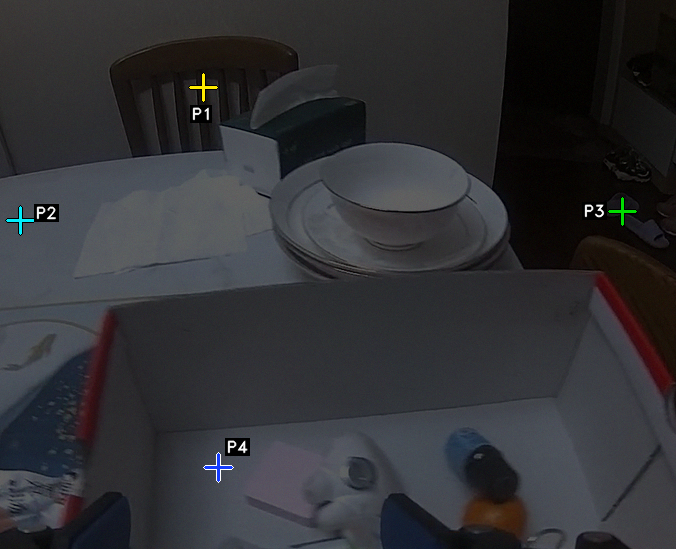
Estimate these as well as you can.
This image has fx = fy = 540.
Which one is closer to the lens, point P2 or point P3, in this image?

Point P2

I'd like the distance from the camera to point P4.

31.8 centimeters

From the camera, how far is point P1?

126.2 centimeters

